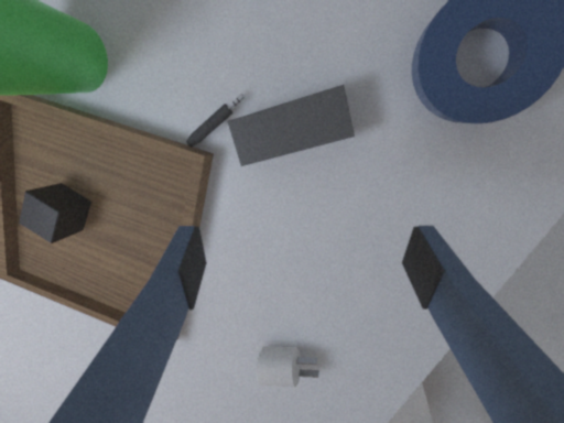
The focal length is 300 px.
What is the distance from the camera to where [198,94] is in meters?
0.21

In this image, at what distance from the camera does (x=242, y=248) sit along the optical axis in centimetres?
23.8

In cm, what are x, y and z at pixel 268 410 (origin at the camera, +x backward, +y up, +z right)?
(-28.4, -19.0, -1.3)

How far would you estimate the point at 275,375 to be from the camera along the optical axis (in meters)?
0.23

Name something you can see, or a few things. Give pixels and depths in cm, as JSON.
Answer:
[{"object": "plug", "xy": [213, 122], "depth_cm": 20.4}, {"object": "block", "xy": [292, 127], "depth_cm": 18.2}, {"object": "tray", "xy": [117, 194], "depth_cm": 24.5}]

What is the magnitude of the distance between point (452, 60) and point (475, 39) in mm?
28

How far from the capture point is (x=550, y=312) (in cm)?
112.2

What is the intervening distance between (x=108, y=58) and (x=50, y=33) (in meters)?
0.05

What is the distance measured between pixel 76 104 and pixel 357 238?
240 mm

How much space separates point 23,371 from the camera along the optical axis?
0.35 meters

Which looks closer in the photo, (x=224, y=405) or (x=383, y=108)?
(x=383, y=108)

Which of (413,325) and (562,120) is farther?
(413,325)

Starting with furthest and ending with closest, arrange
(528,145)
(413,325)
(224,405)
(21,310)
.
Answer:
(21,310), (224,405), (413,325), (528,145)

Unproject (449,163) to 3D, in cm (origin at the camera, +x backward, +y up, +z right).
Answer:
(-18.8, 3.0, 10.6)

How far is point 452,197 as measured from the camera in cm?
19.3

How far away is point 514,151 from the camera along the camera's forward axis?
178 millimetres

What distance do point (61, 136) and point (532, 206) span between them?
0.34 metres

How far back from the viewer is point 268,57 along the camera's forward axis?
0.19 meters
